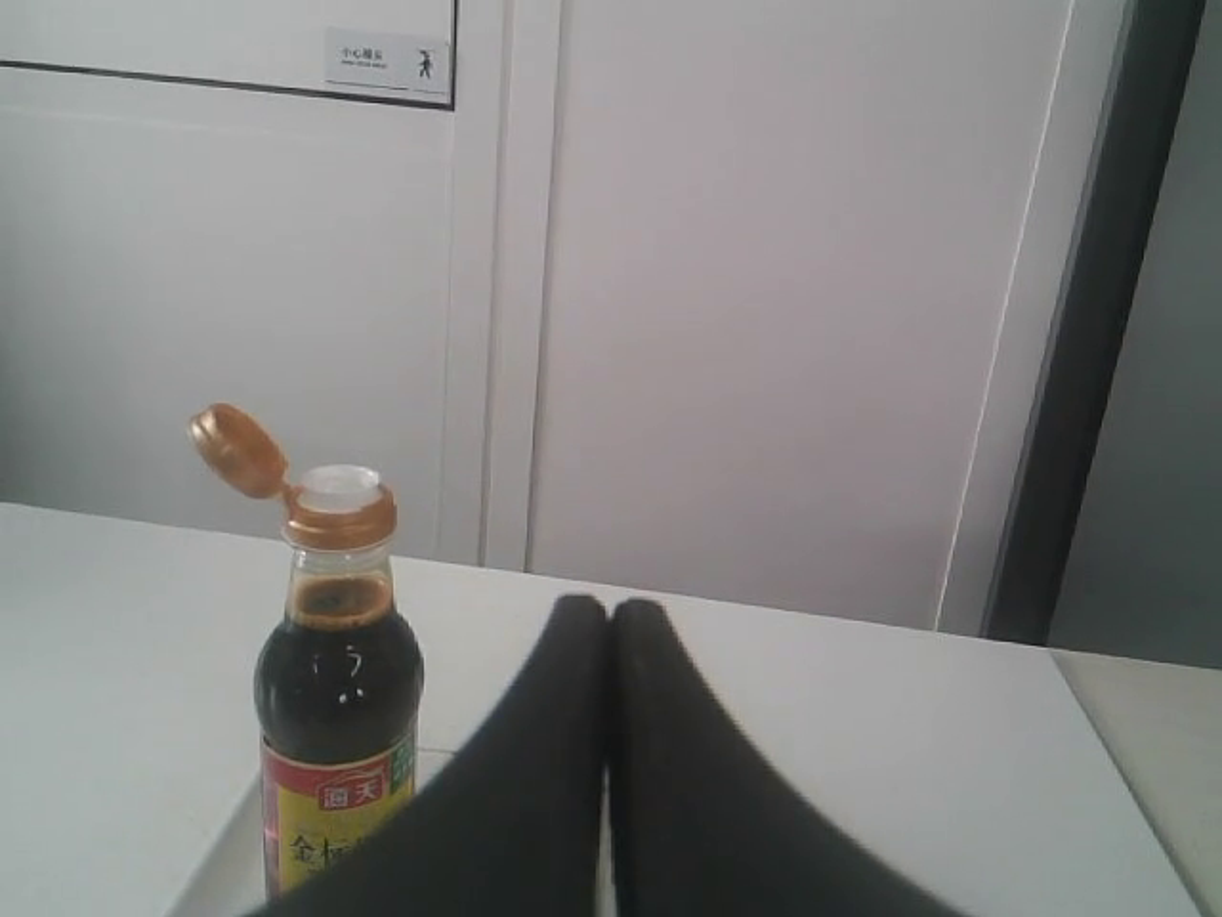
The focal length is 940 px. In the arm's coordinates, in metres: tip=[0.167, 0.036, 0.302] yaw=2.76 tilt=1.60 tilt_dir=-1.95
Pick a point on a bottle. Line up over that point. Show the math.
Bottle: at (342, 717)
Spot straight below the gripper: below the picture
Offset right in the picture ≈ -0.095 m
Offset up in the picture ≈ 0.203 m
Picture right, in the arm's axes = (cos(yaw), sin(yaw)) = (cos(2.76), sin(2.76)) = (-0.928, 0.372)
Picture up, in the arm's axes = (-sin(yaw), cos(yaw)) = (-0.372, -0.928)
Move = offset right × picture right + offset up × picture up = -0.095 × (-0.928, 0.372) + 0.203 × (-0.372, -0.928) = (0.013, -0.224) m
New position = tip + move = (0.167, 0.036) + (0.013, -0.224) = (0.180, -0.188) m
Length of the move = √(0.013² + (-0.224)²) = 0.224 m
Lined up already (within 0.02 m)? 0.224 ≥ 0.02, so no
